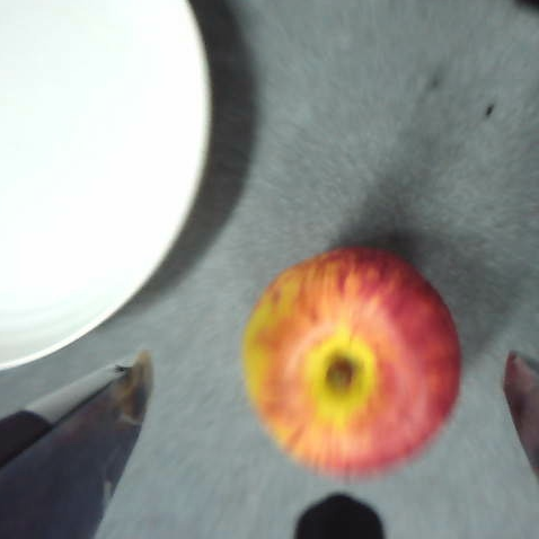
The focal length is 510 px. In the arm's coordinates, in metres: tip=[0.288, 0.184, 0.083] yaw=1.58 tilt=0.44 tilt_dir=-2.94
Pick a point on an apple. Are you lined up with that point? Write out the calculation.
Apple: pixel (351, 359)
Spot straight below the gripper: (335, 358)
Gap right in the image: about 0.005 m
Gap up in the image: about -0.001 m
Image right, in the arm's axes = (cos(yaw), sin(yaw)) = (cos(1.58), sin(1.58)) = (-0.009, 1.000)
Image up, in the arm's axes = (-sin(yaw), cos(yaw)) = (-1.000, -0.009)
Move = gap right * image right + gap up * image up = 0.005 * (-0.009, 1.000) + (-0.001) * (-1.000, -0.009) = (0.001, 0.005) m
Goal = tip + move = (0.288, 0.184) + (0.001, 0.005) = (0.289, 0.189) m
Distance to move = sqrt(0.001^2 + 0.005^2) = 0.005 m
Lined up (within 0.02 m)? 0.005 < 0.02, so yes
